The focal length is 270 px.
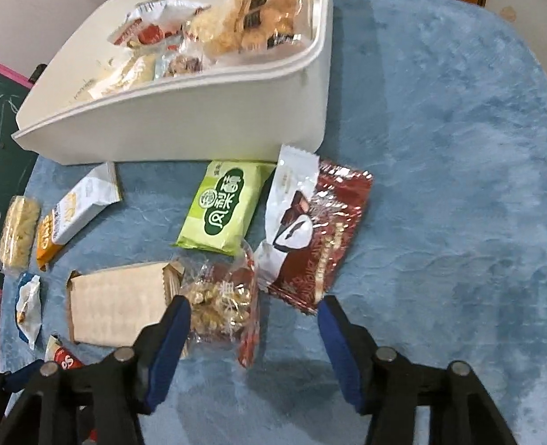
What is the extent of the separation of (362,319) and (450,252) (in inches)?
2.57

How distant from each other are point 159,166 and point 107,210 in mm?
62

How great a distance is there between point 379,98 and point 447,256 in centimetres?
12.1

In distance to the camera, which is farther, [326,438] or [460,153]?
[460,153]

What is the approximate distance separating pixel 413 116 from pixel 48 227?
32.9 cm

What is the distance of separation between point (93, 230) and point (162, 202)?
7.9cm

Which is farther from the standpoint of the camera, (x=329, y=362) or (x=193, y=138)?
(x=193, y=138)

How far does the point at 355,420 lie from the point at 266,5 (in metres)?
0.288

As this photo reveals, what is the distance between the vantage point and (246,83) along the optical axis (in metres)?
0.100

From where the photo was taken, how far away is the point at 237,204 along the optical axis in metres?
0.156

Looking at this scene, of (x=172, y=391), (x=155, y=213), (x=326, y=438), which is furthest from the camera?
(x=155, y=213)

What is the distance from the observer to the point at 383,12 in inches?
8.31

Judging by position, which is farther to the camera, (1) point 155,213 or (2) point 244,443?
(1) point 155,213

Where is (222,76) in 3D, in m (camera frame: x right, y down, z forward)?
(-0.020, -0.060, 0.099)

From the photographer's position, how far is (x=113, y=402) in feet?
0.165

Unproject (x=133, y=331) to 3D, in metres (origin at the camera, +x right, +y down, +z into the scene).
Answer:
(-0.089, 0.069, 0.146)

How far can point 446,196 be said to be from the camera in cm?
14.4

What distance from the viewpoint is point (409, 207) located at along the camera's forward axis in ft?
0.487

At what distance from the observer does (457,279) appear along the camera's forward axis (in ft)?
0.421

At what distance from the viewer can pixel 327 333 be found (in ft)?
0.311

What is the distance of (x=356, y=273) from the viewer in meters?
0.144

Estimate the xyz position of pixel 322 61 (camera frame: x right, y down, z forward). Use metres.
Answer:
(0.023, -0.071, 0.104)

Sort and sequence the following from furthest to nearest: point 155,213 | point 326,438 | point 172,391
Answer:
point 155,213
point 172,391
point 326,438
